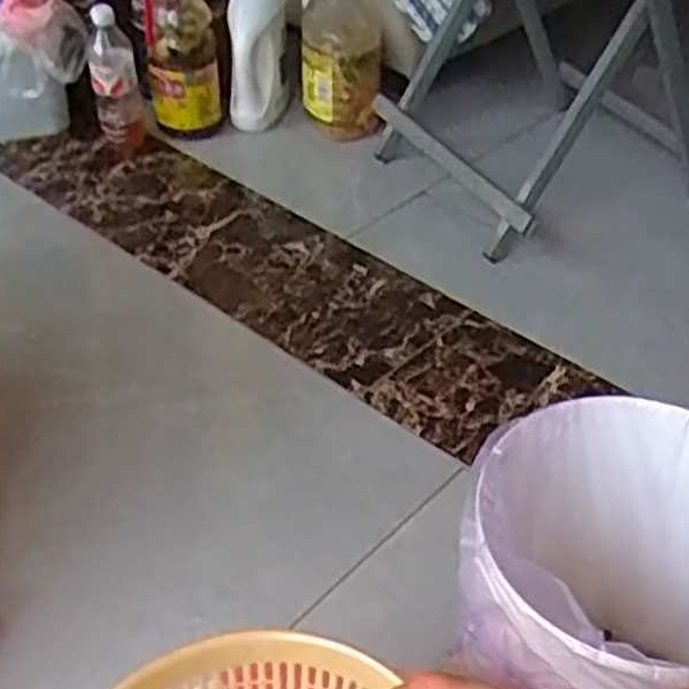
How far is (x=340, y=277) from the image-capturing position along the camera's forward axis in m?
1.287

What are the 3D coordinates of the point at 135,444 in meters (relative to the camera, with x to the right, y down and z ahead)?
(-0.236, 0.114, 1.043)

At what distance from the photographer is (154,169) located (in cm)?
148.6

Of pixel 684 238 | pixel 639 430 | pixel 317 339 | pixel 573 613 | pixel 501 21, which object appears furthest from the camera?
pixel 501 21

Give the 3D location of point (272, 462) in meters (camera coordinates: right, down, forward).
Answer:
(-0.082, 0.134, 1.034)

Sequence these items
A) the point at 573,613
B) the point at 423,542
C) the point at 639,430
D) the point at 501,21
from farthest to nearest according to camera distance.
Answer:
1. the point at 501,21
2. the point at 423,542
3. the point at 639,430
4. the point at 573,613

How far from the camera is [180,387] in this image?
1.108 metres

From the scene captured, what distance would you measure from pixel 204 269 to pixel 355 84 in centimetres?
43.7

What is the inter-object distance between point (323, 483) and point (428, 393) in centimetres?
19.0

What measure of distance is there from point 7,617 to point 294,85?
102.3 cm

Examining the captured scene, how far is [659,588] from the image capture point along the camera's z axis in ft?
2.497

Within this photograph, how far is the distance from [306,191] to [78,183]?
346 mm

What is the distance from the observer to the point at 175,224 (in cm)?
138.2

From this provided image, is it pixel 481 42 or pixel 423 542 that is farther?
pixel 481 42

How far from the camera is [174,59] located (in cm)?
146.7

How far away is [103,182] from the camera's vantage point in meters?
1.455

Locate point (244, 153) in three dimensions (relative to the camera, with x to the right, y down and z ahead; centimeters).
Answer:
(-16.1, -30.8, 153.0)

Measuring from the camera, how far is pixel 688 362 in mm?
1200

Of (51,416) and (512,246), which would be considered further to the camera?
(512,246)

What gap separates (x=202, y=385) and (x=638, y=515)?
56.7cm

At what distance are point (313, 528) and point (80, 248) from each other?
0.603 meters

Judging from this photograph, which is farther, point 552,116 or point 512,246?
point 552,116

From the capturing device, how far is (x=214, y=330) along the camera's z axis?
1.189 metres
